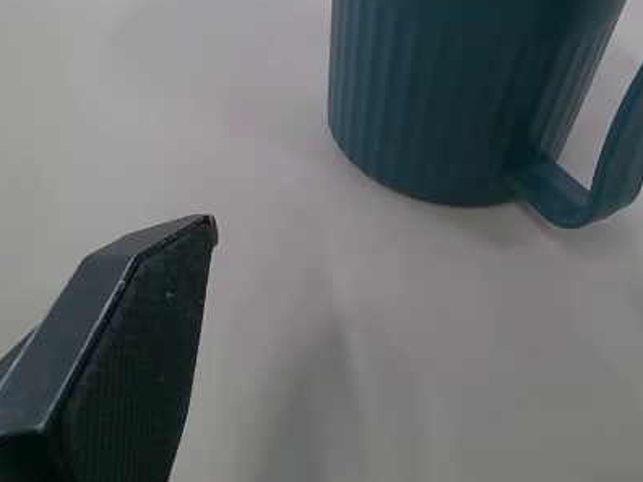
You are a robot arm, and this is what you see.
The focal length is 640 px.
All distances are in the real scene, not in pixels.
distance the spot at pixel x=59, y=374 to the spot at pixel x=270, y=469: 2.7 inches
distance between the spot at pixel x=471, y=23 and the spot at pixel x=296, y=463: 3.9 inches
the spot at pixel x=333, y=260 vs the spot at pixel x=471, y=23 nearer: The spot at pixel x=471, y=23
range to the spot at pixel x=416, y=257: 6.5 inches
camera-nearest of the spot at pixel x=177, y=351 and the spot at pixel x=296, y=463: The spot at pixel x=177, y=351
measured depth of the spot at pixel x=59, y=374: 2.5 inches
